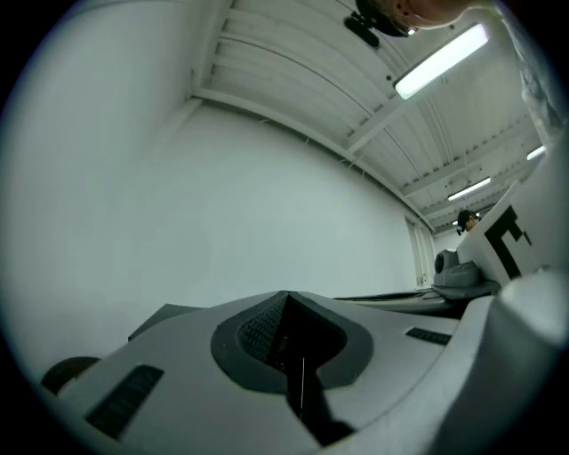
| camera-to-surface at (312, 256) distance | 104.3 cm |
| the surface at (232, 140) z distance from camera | 102.3 cm |
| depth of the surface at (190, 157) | 80.6 cm |
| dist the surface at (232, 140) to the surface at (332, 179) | 114.3 cm |
